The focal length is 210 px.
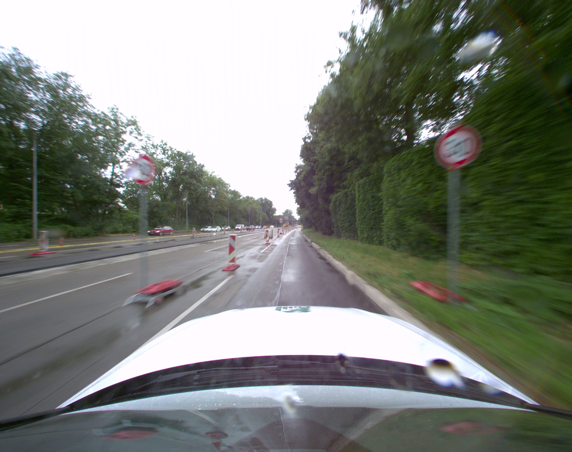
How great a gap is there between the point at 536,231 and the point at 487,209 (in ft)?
3.06

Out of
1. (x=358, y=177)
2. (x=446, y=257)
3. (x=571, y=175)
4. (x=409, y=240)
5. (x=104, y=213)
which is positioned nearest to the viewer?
(x=571, y=175)

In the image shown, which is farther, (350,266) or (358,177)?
(358,177)

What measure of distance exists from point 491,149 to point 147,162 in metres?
7.64

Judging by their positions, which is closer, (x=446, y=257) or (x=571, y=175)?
(x=571, y=175)

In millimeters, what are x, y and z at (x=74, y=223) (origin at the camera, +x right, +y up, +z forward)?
(-27617, 203, 27455)

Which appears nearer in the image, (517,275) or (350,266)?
(517,275)

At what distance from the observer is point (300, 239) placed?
78.3ft

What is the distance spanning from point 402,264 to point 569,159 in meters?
3.78

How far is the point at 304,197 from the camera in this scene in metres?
28.1

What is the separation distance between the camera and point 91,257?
34.0ft

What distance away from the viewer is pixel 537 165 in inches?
166

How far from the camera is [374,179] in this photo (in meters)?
13.3

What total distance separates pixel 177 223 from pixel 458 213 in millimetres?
53719

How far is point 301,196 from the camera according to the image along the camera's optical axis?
27.0 m

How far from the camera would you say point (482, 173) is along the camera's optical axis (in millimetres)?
5095

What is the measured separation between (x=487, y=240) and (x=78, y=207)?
3574cm

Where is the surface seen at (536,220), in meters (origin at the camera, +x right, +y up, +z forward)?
(4.96, 0.09, 4.31)

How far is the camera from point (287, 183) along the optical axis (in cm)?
2927

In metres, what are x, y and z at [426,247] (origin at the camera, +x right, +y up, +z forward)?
(4.76, -0.80, 7.47)

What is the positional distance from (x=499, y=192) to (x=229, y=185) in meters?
69.3

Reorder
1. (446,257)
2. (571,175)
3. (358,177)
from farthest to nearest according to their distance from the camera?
(358,177), (446,257), (571,175)

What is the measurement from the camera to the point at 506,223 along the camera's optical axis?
4.73 metres
